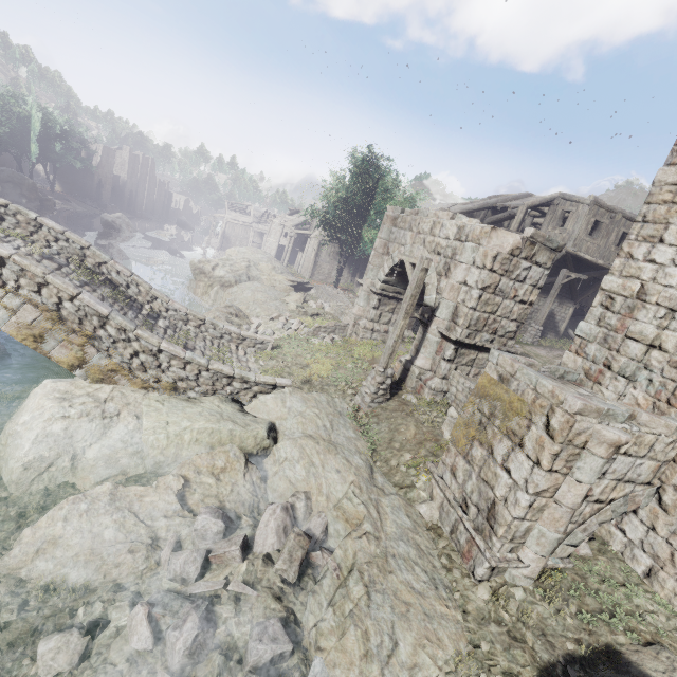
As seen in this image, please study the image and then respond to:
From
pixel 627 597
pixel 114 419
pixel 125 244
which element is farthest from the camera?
pixel 125 244

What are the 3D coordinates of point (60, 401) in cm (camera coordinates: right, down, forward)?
(-658, 149, 802)

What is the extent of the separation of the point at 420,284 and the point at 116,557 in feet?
29.7

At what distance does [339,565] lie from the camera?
5898 mm

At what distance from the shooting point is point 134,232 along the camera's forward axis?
4609 centimetres

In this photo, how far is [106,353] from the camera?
29.5 feet

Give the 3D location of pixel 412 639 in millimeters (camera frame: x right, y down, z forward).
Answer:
(1088, 4456, 5012)

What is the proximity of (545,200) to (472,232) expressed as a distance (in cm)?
1378

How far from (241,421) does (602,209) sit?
2271cm

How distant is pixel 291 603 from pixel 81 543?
12.1ft

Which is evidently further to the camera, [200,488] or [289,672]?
[200,488]

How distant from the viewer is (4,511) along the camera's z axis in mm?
6434

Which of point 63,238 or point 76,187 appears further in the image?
point 76,187

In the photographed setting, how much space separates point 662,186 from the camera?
653 cm

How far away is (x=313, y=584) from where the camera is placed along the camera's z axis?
5.75 m

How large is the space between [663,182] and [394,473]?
8258 millimetres

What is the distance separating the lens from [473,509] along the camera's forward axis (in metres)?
6.41

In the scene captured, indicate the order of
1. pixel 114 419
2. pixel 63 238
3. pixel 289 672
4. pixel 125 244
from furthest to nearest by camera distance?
pixel 125 244 > pixel 63 238 > pixel 114 419 > pixel 289 672

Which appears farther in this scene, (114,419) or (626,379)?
(114,419)

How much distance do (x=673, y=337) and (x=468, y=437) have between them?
4.11 metres

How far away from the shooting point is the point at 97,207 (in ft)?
203

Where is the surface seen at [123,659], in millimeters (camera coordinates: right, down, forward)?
(-2946, 4394, 4633)

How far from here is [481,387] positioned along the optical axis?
6.86 m
